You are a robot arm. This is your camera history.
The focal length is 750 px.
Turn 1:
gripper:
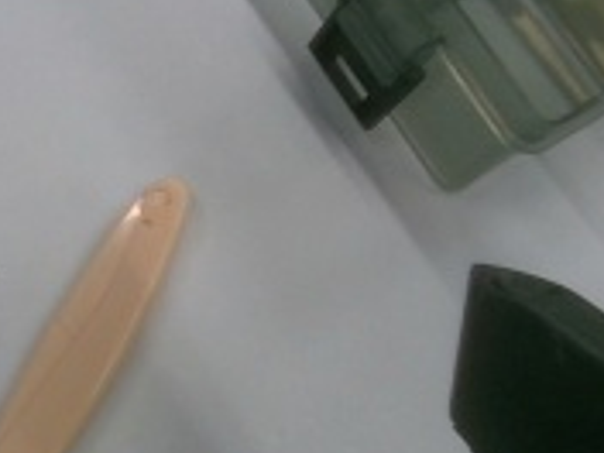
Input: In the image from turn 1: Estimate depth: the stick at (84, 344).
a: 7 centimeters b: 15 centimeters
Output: b
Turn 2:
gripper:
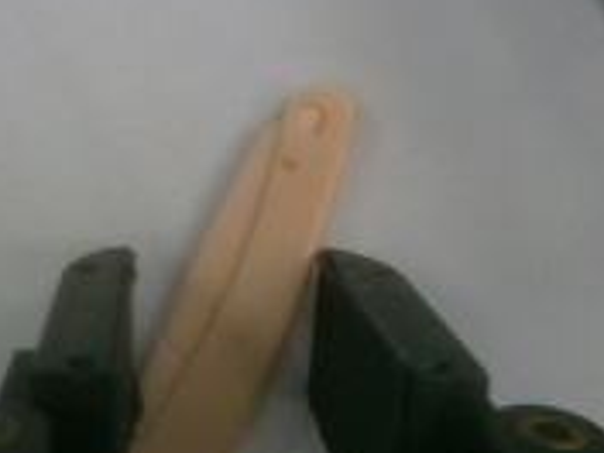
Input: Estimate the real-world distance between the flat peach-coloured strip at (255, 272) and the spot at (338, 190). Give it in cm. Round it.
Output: 2 centimeters
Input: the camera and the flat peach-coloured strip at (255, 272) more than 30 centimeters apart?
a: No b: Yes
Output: a
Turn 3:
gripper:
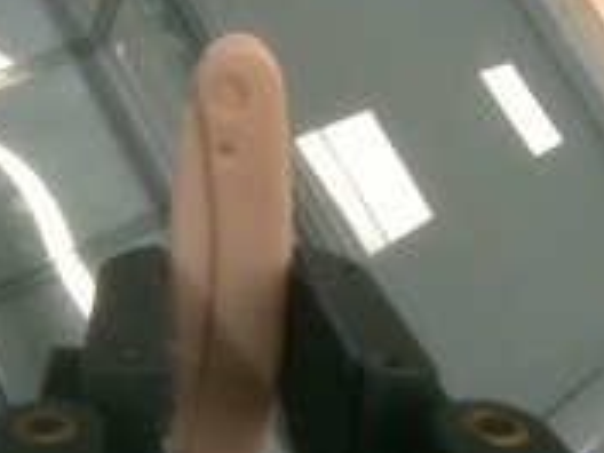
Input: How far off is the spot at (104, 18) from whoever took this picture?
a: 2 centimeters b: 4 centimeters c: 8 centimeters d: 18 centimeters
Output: d
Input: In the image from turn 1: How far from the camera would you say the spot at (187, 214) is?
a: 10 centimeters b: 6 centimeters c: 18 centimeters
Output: c
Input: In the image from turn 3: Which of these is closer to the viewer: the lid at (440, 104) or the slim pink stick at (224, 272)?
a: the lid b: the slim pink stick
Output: b
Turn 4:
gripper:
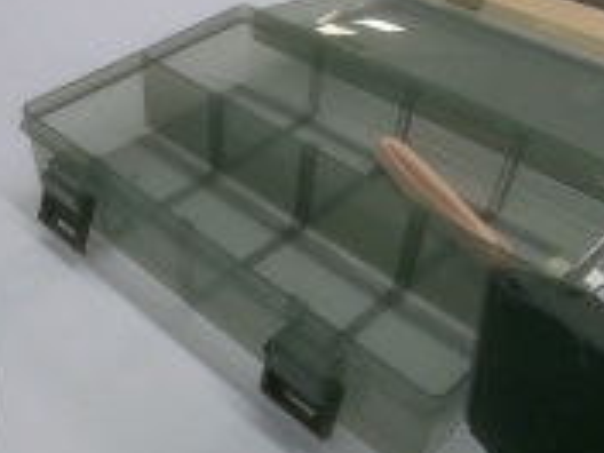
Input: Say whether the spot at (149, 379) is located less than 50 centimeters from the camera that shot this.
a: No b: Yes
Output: b
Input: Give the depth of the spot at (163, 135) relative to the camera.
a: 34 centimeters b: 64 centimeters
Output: a
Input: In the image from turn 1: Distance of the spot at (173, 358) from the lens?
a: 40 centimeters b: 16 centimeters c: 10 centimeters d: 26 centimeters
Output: b
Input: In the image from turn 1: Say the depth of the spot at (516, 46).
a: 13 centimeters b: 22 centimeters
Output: b
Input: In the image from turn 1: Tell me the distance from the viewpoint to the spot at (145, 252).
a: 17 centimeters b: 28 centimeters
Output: a
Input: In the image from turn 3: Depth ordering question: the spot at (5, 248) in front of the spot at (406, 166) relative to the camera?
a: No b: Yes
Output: b
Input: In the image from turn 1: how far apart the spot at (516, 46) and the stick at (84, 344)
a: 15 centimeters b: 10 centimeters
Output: a
